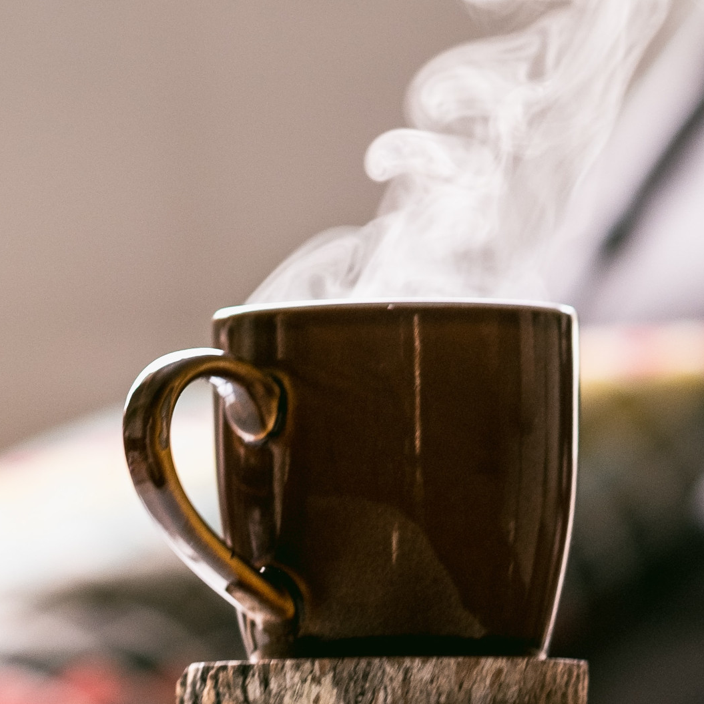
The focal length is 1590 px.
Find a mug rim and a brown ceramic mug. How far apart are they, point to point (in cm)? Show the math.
Mug rim: pixel (394, 302), depth ≈ 38.9 cm
Brown ceramic mug: pixel (378, 472), depth ≈ 39.1 cm
Difference in the image plane ≈ 4.2 cm
Depth difference = 39.1 − 38.9 = 0.2 cm
Total distance = √(difference in the image plane² + depth difference²) = √(4.2² + 0.2²) = 4.2 cm
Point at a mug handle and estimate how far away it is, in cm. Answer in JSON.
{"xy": [169, 488], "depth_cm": 37.4}
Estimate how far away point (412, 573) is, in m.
0.392
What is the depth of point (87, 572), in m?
0.575
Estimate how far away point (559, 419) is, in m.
0.409
